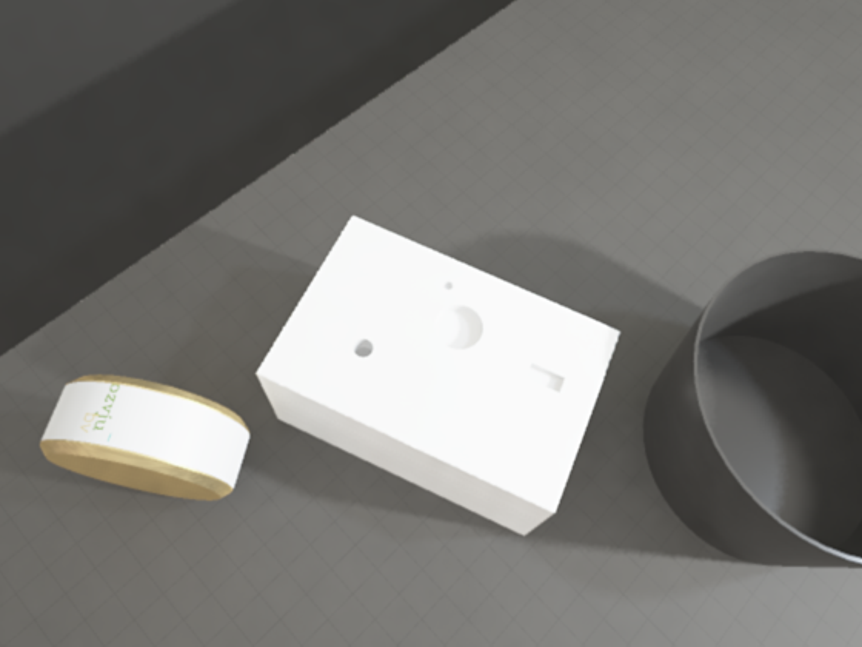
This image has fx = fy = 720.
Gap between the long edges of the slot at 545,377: 0.008 meters
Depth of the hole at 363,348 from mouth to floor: 0.012 meters
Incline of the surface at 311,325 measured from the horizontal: 0°
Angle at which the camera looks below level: 67°
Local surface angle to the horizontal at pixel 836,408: 0°
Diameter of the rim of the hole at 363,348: 0.010 meters
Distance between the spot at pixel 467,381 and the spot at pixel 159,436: 0.133 meters
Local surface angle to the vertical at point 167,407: 67°
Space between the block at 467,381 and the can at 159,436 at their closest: 0.016 meters
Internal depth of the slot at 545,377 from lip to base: 0.004 meters
